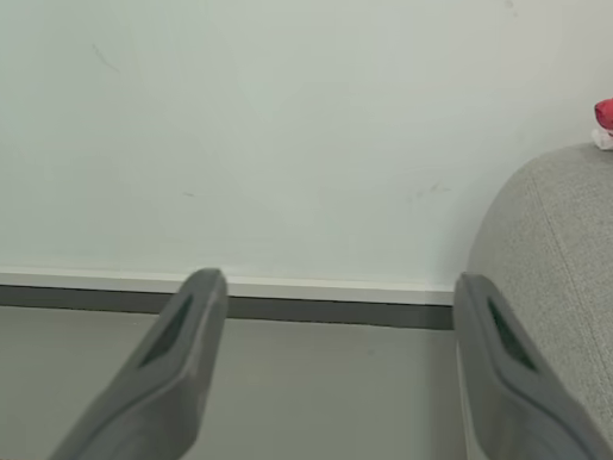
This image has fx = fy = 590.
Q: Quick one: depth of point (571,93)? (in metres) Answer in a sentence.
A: From where the picture was taken, point (571,93) is about 0.597 meters away.
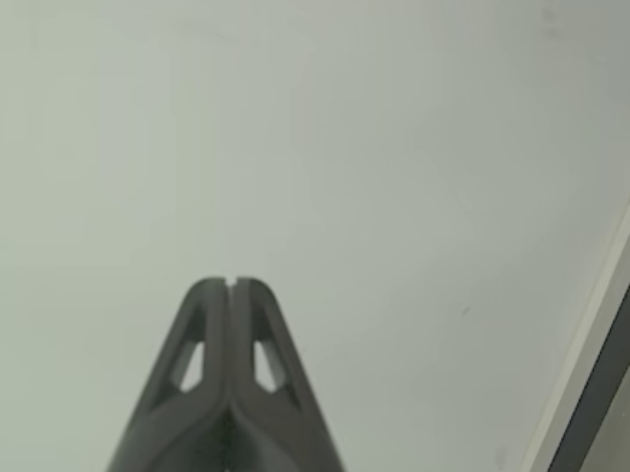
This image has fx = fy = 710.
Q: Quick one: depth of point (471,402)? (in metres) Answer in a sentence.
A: From where the picture was taken, point (471,402) is about 0.772 meters away.
